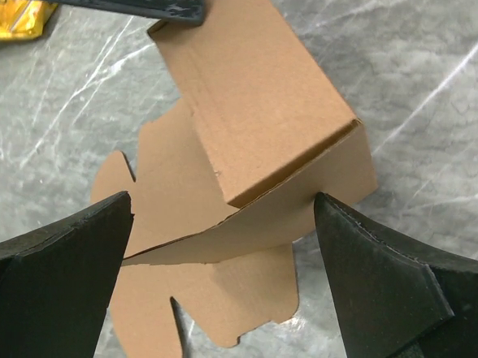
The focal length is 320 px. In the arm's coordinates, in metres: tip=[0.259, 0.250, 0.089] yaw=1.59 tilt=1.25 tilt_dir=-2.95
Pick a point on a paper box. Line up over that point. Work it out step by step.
Paper box: at (260, 135)
Where the gripper would land: (278, 222)
Offset right in the picture ≈ 0.028 m, after correcting for the viewing angle (in raw pixels, the point is left of the landing spot)
Offset up in the picture ≈ 0.020 m
Picture right, in the arm's axes = (cos(yaw), sin(yaw)) = (cos(1.59), sin(1.59)) = (-0.019, 1.000)
Picture up, in the arm's axes = (-sin(yaw), cos(yaw)) = (-1.000, -0.019)
Move = offset right * picture right + offset up * picture up = 0.028 * (-0.019, 1.000) + 0.020 * (-1.000, -0.019) = (-0.021, 0.028) m
Goal = tip + move = (0.259, 0.250) + (-0.021, 0.028) = (0.238, 0.278) m
Distance to move = sqrt((-0.021)^2 + 0.028^2) = 0.035 m
Lined up before moving (within 0.02 m)? 0.035 >= 0.02, so no
